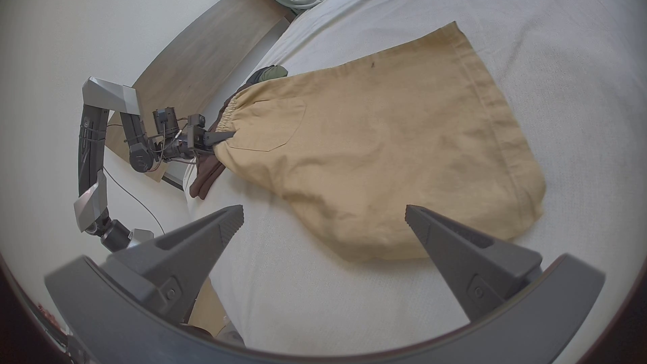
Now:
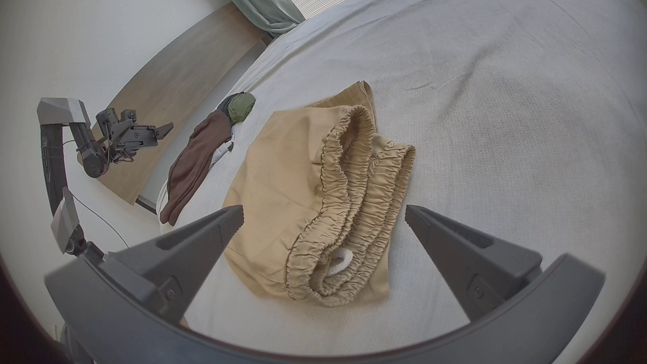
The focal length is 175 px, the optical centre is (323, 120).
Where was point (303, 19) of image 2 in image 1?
out of view
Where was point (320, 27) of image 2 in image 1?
[350, 0]
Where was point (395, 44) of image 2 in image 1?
[440, 13]
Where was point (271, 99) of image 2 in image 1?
[305, 70]
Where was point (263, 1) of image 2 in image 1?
out of view
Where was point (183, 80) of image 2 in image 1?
[208, 57]
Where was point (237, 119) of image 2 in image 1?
hidden
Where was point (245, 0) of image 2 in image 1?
out of view
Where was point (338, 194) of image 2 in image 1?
moved
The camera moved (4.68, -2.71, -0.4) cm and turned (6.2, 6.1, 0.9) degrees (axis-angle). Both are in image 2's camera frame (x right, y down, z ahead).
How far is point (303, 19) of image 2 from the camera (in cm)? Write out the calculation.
Match in image 1: out of view, so can't triangulate
Estimated depth ≈ 123.5 cm
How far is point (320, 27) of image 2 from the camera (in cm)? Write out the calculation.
Match in image 1: (350, 0)
Lens distortion: too large to triangulate
Estimated depth ≈ 73.6 cm
